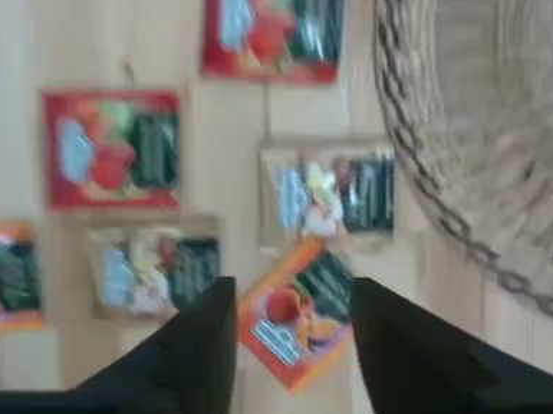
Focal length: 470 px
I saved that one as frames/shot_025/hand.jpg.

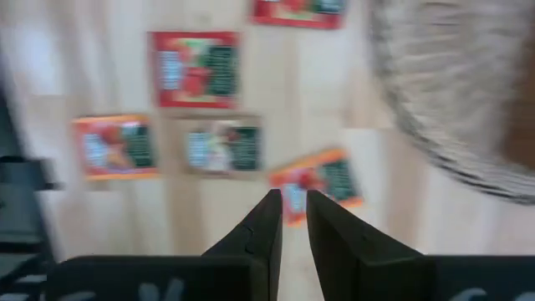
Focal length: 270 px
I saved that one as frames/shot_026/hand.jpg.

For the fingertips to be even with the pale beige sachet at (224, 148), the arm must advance 15.2 centimetres.
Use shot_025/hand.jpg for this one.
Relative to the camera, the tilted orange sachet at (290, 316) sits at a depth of 27.6 centimetres.
